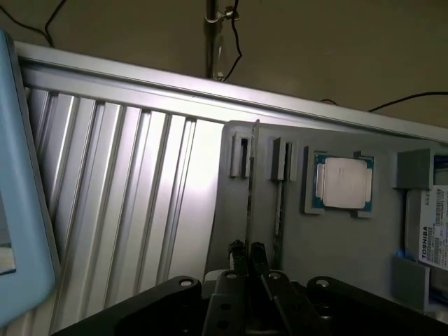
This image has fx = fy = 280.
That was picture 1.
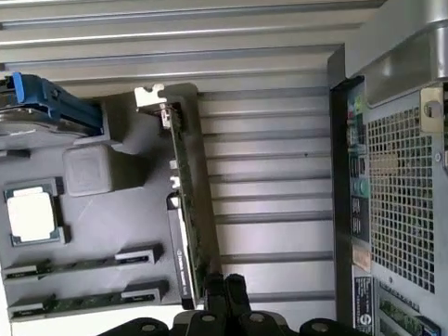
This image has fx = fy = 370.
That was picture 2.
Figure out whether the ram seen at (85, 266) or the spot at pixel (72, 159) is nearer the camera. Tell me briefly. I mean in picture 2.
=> Looks like the spot at pixel (72, 159).
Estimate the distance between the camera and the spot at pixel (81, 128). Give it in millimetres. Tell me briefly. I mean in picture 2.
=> It's about 279 millimeters away.
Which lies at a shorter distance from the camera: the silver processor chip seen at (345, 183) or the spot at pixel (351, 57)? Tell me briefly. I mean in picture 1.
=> The silver processor chip seen at (345, 183), it seems.
